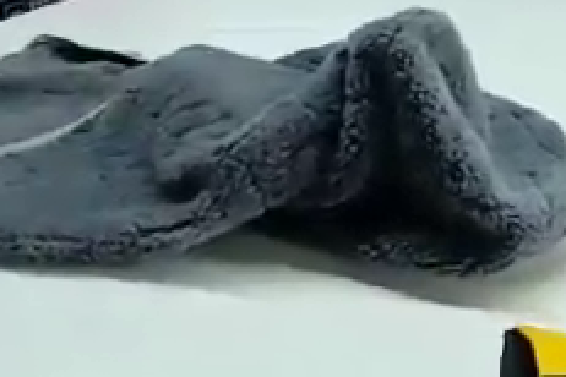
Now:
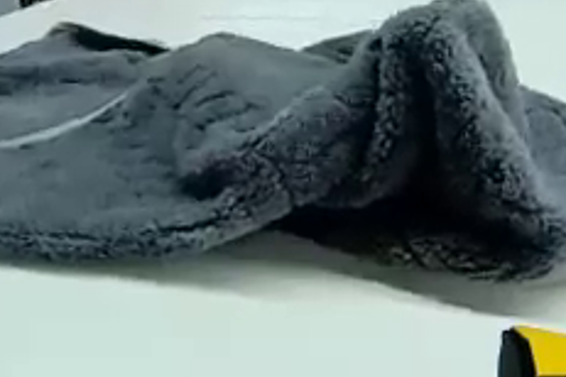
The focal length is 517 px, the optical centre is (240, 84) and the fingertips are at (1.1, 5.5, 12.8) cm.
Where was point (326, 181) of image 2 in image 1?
[296, 183]
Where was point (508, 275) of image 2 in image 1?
[471, 269]
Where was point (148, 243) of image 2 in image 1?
[129, 244]
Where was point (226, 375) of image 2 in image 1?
[207, 367]
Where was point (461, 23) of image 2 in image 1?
[422, 34]
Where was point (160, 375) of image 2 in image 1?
[145, 368]
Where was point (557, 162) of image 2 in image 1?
[517, 163]
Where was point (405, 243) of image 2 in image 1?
[373, 241]
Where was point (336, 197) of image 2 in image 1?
[306, 198]
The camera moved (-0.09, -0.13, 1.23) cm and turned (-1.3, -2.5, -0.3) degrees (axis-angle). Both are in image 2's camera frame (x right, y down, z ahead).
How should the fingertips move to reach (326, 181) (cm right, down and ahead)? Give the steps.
Same point in image 1: (296, 183)
Lens distortion: small
Corrected for the turn = (296, 183) rotated by (1.3, 2.5, 0.3) degrees = (318, 172)
Disparity in y = 172 - 181 = -9 px, too small to triangulate
Depth ≈ 17.6 cm
Right of the camera = (x - centre x) * depth / focal length = (326 - 240) * 17.6 / 517 = 2.9 cm
Down from the camera = (y - centre y) * depth / focal length = (181 - 84) * 17.6 / 517 = 3.3 cm
From the fingertips = (right, down, depth) - fingertips = (2.9, 3.3, 17.6) - (1.1, 5.5, 12.8) = (1.8, -2.2, 4.8) cm
Would closing now pinch that exact spot? no
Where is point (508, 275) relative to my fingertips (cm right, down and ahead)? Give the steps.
Same point in image 1: (471, 269)
Lens distortion: too large to triangulate
Depth ≈ 14.9 cm
Right of the camera ≈ 9.0 cm
Down from the camera ≈ 6.5 cm
From the fingertips = (right, down, depth) - fingertips = (9.0, 6.5, 14.9) - (1.1, 5.5, 12.8) = (7.9, 1.0, 2.1) cm
Would closing now pinch that exact spot? no
